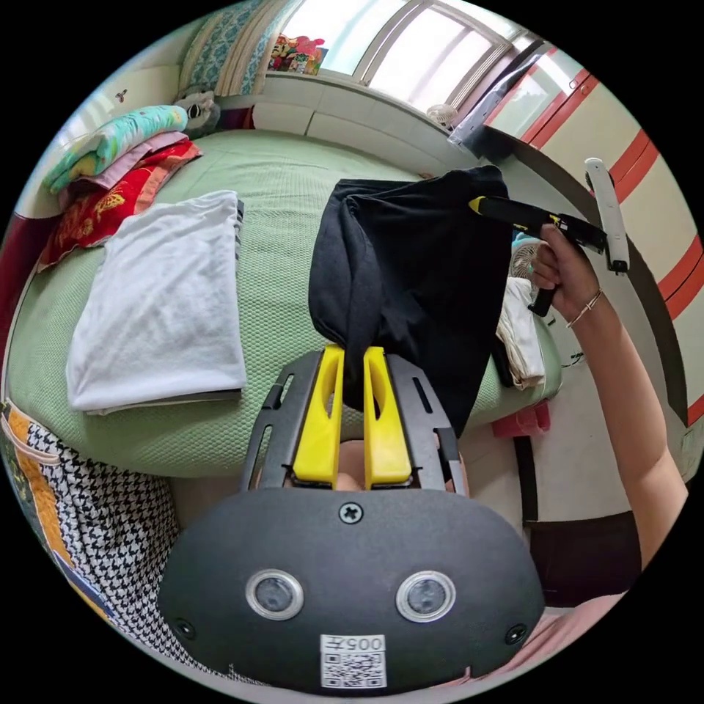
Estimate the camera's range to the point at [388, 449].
7.0 centimetres.
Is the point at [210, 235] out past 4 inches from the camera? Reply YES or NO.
YES.
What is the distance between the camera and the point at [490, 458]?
100.3 centimetres.
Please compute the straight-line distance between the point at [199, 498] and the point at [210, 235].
78.1 centimetres.
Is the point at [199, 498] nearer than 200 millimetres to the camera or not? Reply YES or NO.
NO.
